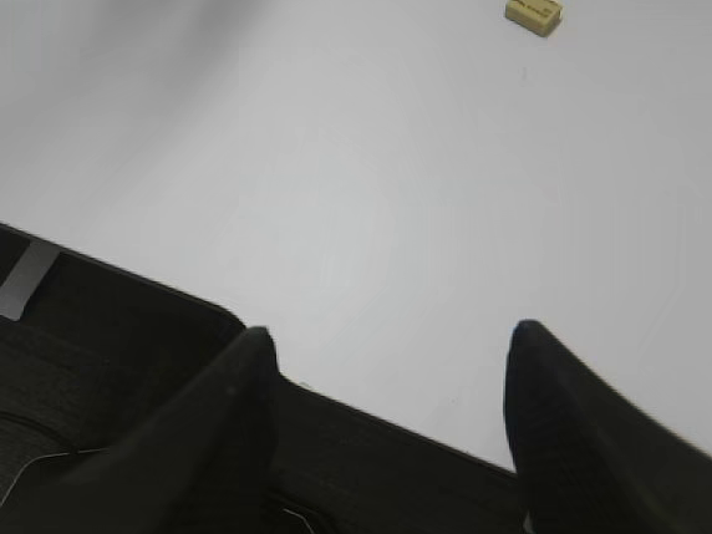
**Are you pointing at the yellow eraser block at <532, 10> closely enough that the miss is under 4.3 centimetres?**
no

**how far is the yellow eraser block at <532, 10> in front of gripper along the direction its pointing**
approx. 321 millimetres

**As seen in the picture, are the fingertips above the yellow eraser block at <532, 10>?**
no

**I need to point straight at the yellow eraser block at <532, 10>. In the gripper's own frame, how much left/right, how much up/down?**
95 millimetres to the right / 46 millimetres up

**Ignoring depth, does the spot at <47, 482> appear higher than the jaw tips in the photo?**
no

